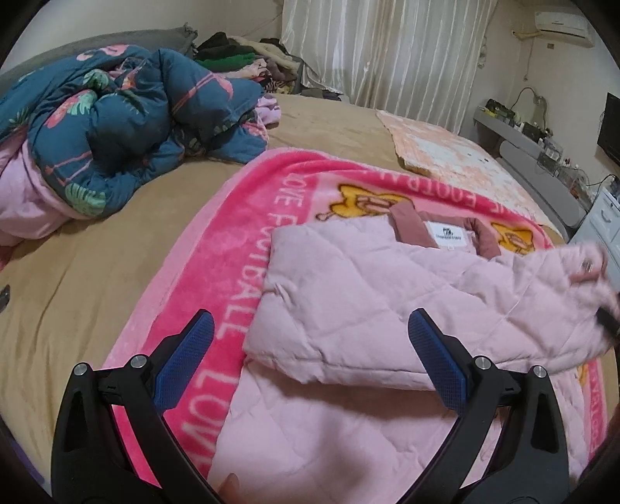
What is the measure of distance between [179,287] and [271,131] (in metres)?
0.66

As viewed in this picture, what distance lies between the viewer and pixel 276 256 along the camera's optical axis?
0.26m

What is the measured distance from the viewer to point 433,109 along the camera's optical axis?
81.10 inches

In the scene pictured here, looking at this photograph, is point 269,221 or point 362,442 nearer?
point 362,442

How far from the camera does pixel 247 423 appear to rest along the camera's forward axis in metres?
0.15

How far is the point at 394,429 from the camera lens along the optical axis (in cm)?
16.1

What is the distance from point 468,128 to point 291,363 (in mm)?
3074

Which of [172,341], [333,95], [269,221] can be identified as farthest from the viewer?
[333,95]

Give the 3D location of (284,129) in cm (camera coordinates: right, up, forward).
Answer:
(-9.1, 42.7, 79.3)

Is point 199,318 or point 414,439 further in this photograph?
point 414,439

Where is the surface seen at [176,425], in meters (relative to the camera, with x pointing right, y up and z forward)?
(-0.131, -0.175, 0.157)

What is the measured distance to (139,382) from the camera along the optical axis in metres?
0.05

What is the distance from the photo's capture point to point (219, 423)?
17.1 cm

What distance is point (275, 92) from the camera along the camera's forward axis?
1.65 metres

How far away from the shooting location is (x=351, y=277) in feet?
0.75

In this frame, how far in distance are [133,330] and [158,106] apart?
19.20 inches

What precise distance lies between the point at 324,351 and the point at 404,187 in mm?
437

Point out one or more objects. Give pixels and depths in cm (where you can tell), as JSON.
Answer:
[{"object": "bright pink blanket", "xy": [217, 240], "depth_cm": 35.7}, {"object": "tan bed", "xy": [97, 264]}, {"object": "crumpled teal flowered coat", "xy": [128, 116], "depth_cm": 35.8}, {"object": "white label", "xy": [449, 235], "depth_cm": 38.1}, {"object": "pink quilted jacket", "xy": [348, 294], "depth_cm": 21.4}, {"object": "dusty-rose collar", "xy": [403, 221], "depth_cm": 35.5}]
